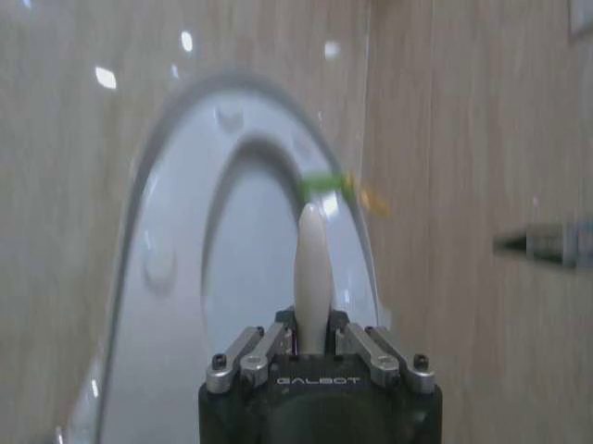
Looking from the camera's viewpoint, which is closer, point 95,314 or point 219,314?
point 219,314

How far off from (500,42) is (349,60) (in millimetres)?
447

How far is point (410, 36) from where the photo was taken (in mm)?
941

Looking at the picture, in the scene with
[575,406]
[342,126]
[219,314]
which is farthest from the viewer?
[342,126]

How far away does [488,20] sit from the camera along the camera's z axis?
2.412ft

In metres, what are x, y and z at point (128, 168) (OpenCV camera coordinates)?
(-0.363, -0.093, 0.645)

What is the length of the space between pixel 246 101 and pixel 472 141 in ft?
1.853

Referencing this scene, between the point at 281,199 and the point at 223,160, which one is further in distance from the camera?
the point at 281,199

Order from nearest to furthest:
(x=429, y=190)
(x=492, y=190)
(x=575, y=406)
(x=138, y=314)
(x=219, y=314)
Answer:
(x=138, y=314) → (x=219, y=314) → (x=575, y=406) → (x=492, y=190) → (x=429, y=190)

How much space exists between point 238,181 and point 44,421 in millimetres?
483

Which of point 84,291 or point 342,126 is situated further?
point 342,126

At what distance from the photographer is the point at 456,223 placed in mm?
733

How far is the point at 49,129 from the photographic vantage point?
22.64 inches

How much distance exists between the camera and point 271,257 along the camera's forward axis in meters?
0.486

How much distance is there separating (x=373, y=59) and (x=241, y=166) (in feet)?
2.534

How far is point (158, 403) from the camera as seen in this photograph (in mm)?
322

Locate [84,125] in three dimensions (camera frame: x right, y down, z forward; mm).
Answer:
(-429, -153, 606)

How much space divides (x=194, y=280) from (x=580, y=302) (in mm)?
644

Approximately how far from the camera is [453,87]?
789mm

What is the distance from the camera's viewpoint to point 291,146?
50.6cm

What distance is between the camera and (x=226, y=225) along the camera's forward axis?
0.453 meters

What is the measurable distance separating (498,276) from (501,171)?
6.87 inches

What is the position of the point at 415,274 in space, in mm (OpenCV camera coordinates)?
(319, 97, 810)
